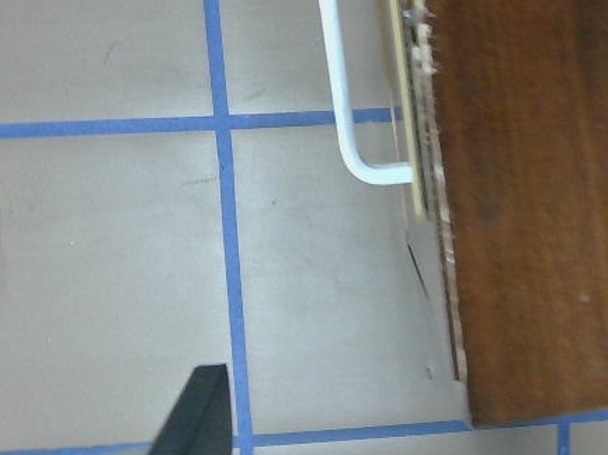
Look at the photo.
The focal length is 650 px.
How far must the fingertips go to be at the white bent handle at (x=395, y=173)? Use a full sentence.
From the fingertips, the distance to the white bent handle at (x=395, y=173) comes to 0.140m.

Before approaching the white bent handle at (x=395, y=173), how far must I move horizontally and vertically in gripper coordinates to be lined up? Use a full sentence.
To center the white bent handle at (x=395, y=173) on the tool axis, the gripper moves 0.004m left and 0.028m up.

